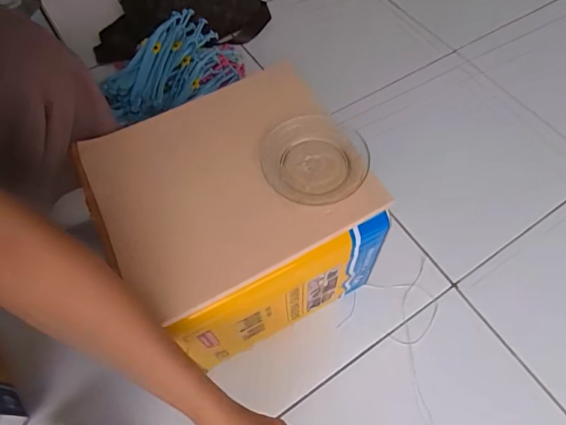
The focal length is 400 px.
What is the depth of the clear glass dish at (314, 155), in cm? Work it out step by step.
Opposite edges: (260, 159), (370, 159)
Physical span ≈ 12.2 cm
Span in the image = 370 - 260 = 110 px
Depth = focal length × physical span / span in the image = 400 × 12.2 / 110 = 44.4 cm
